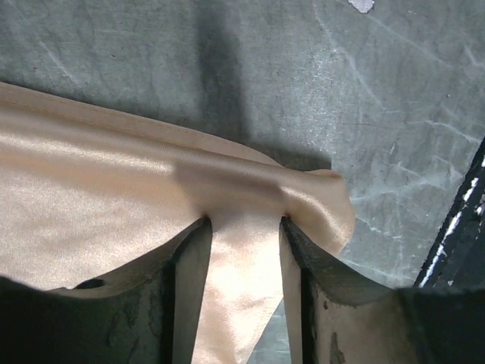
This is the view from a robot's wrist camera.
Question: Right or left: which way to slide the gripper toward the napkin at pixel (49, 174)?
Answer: left

